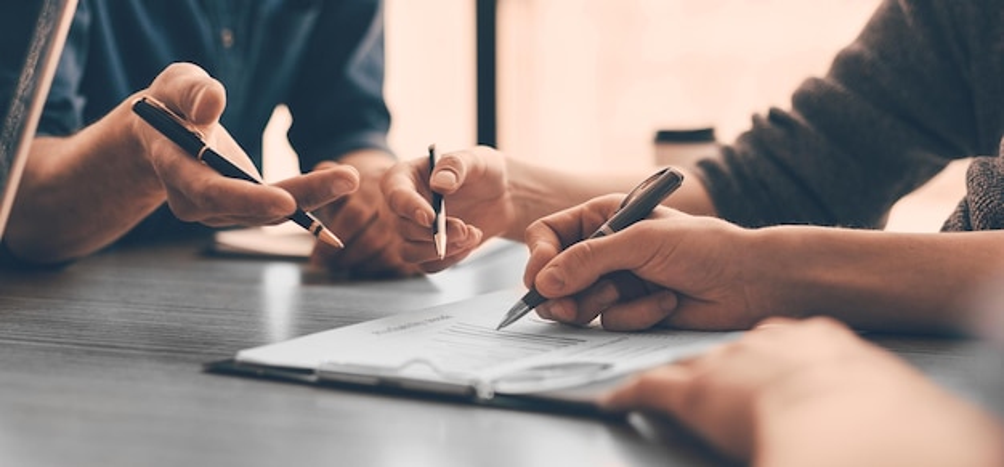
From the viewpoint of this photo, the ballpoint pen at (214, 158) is 92 centimeters away.
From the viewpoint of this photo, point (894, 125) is 114 centimeters away.
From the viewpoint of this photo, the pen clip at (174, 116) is 94 centimeters away.
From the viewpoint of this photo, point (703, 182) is 119 centimeters away.
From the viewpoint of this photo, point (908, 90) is 113 centimeters away.
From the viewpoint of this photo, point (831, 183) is 116 centimeters away.
